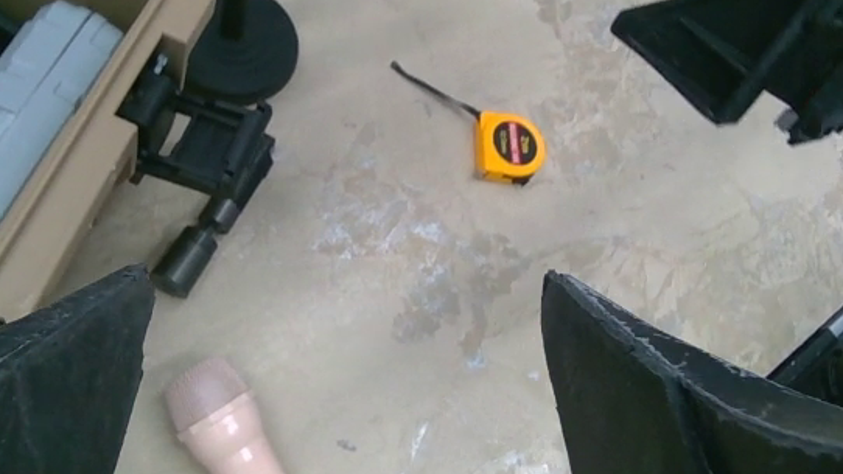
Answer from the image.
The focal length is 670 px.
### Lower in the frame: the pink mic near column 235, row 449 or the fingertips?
the pink mic near column 235, row 449

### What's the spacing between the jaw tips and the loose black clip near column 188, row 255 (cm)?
about 29.9 cm

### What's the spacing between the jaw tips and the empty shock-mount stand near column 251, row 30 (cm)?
about 40.8 cm

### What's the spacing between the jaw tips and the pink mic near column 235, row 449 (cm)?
about 27.2 cm

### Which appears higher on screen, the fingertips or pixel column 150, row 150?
pixel column 150, row 150

